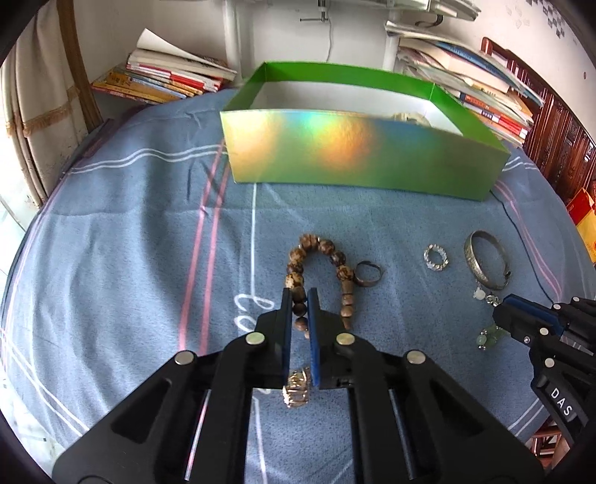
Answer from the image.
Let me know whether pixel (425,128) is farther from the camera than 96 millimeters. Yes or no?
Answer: yes
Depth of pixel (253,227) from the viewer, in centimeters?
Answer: Close to 17.6 centimeters.
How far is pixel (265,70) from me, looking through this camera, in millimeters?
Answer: About 270 millimeters.
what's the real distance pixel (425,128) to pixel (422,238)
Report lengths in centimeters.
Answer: Approximately 9.0 centimeters.
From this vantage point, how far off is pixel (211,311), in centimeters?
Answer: Somewhere near 13.5 centimeters.
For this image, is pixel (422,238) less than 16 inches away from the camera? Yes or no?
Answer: yes
